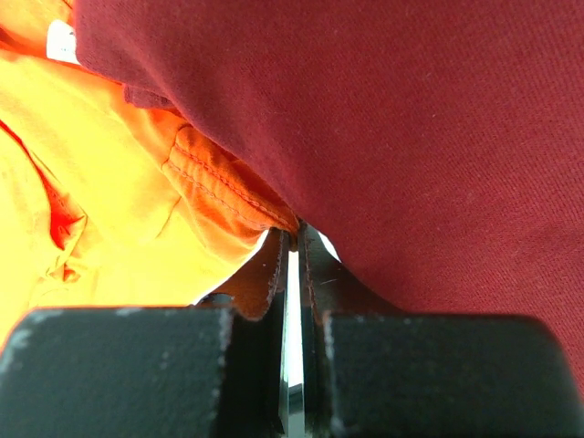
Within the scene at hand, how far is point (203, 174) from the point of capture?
0.135m

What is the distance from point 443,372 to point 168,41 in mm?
96

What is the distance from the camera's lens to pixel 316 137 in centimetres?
9.1

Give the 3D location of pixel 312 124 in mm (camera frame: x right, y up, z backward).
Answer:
(4, 22, -89)

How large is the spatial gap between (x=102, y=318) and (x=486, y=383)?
0.114 feet

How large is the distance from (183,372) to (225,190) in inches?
4.36

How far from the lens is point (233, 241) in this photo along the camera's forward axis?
0.140 m

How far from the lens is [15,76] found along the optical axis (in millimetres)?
147

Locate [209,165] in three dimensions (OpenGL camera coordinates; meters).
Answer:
(-0.035, 0.018, -0.134)

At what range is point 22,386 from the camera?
1.09 inches

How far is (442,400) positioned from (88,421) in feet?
0.094

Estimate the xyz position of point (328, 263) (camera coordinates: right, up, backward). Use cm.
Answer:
(0.9, -1.5, -9.5)

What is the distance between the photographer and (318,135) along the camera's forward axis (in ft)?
0.298

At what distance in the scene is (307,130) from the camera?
9.1cm

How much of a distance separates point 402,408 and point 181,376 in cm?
1.8

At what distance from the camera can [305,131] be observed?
92 mm

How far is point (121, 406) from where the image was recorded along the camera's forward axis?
28 millimetres
